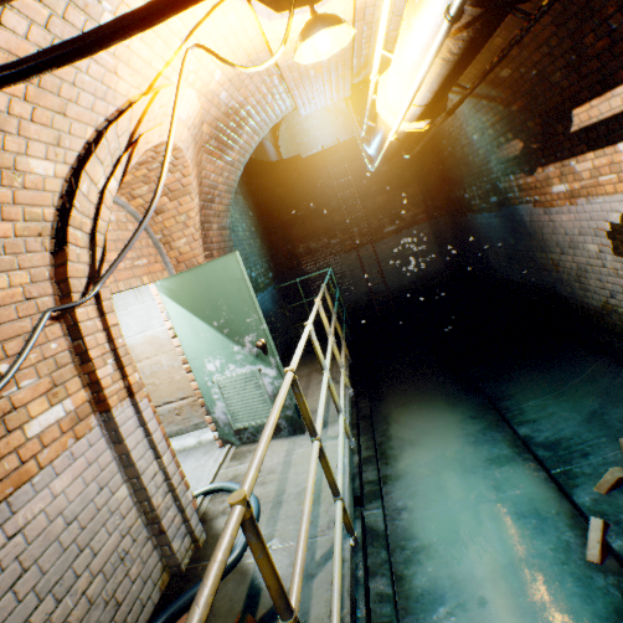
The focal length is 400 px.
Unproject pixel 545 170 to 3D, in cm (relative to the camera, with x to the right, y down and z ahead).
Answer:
(288, -174, 503)

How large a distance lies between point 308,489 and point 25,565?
146 centimetres

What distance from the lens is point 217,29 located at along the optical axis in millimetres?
3141

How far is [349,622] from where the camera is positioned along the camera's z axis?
2.14m

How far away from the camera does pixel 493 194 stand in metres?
7.07

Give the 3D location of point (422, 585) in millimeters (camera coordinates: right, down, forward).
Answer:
(913, 2264, 3326)

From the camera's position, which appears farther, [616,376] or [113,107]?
[616,376]

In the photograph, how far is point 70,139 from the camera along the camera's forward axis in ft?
8.12

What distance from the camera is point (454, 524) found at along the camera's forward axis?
150 inches

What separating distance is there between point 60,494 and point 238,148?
183 inches

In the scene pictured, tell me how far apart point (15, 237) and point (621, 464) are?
5001 millimetres

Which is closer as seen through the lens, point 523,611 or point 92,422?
point 92,422

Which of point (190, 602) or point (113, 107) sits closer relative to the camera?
point (190, 602)

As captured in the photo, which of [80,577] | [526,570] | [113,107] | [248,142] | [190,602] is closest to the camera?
[80,577]

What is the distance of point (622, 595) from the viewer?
9.17 ft

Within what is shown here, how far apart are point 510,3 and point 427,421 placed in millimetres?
5118

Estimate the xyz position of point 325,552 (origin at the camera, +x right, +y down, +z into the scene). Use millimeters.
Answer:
(91, 1612, 2658)

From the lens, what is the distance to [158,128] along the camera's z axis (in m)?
3.17

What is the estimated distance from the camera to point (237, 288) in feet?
13.5

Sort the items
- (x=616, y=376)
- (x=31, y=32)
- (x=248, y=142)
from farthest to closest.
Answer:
(x=248, y=142), (x=616, y=376), (x=31, y=32)

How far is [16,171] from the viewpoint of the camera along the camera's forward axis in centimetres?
215

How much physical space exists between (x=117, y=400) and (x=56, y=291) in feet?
2.79

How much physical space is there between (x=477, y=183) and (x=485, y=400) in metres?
4.21
